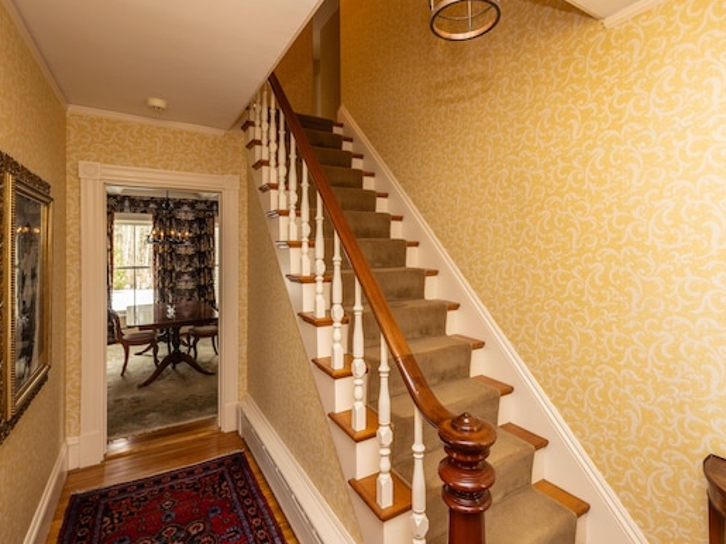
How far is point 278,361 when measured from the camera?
8.59ft

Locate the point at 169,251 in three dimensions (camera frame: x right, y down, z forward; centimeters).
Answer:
(-352, -39, 753)

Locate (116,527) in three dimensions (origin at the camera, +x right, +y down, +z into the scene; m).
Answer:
(-1.33, 1.39, 2.30)

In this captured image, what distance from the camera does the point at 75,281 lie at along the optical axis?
284 cm

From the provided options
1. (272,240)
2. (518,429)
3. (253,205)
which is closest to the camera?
(518,429)

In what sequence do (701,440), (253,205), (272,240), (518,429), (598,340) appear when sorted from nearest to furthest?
(701,440), (598,340), (518,429), (272,240), (253,205)

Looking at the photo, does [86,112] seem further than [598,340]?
Yes

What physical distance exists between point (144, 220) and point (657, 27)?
25.9 ft

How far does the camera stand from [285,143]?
2.90 m

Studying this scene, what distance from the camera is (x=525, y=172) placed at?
77.2 inches

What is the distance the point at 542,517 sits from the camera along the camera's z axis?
165cm

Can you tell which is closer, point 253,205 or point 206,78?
point 206,78

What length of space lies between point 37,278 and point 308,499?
5.54ft

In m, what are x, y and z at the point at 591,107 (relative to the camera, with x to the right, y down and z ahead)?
(1.00, -0.72, 1.65)

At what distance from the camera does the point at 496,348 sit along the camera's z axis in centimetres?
215

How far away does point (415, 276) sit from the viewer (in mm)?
2538

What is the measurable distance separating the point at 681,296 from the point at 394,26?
8.99ft

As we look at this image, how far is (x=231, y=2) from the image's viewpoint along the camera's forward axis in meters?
1.55

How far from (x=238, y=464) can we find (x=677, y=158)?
3.09 meters

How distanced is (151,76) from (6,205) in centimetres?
110

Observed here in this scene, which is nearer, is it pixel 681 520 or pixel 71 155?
pixel 681 520

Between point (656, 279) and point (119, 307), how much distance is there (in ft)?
26.8

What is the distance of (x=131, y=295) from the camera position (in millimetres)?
7600
